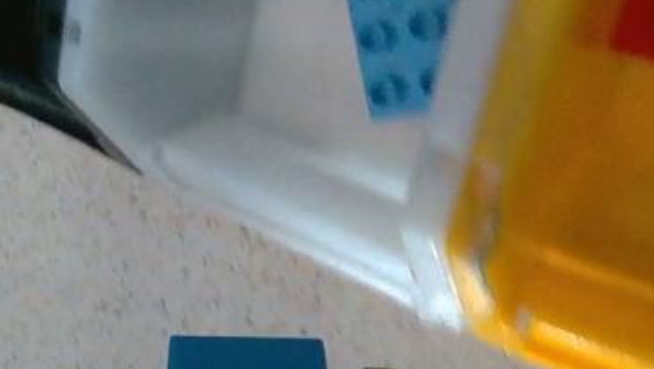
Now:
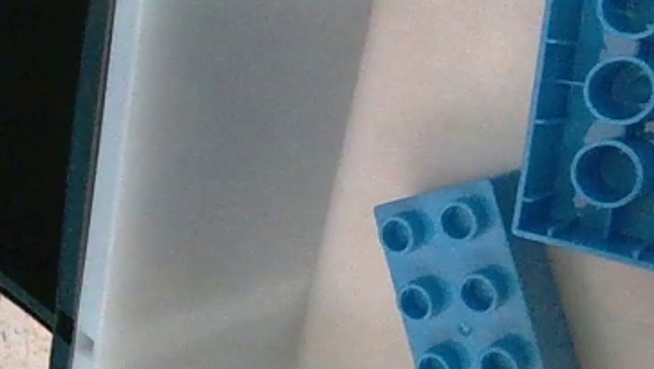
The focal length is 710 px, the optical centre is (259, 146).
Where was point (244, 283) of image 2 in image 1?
[199, 10]
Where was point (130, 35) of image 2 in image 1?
out of view
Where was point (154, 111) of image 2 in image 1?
out of view
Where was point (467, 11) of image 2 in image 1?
out of view
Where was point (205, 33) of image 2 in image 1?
out of view
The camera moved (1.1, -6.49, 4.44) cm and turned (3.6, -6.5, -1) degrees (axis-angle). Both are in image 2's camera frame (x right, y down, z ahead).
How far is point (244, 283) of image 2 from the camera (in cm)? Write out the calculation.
Match in image 1: (199, 10)
Lens distortion: small
Corrected for the turn = (199, 10) rotated by (-3.6, 6.5, 1) degrees = (282, 56)
Parallax in y = 56 - 283 = -227 px
Pixels from centre = 56 - 146 = -90 px
Depth = (focal length * move down - pixels from centre * move ahead) / parallax = (710 * (-6.49) - (-90) * 4.44) / (-227) = (-4607.9 - (-399.6)) / (-227) = -4208.3 / (-227) = 18.5 cm
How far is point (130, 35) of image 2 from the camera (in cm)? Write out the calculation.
Match in image 1: out of view, so can't triangulate
Estimated depth ~ 14.1 cm
